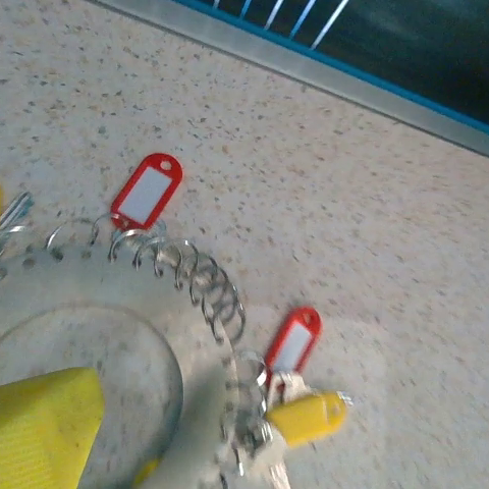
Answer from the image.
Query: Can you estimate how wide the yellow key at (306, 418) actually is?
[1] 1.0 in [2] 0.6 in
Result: 1
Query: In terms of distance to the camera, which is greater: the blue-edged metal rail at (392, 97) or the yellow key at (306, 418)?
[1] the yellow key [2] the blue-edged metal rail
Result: 2
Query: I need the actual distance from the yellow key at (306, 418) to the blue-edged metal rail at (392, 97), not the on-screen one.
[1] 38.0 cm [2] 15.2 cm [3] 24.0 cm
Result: 3
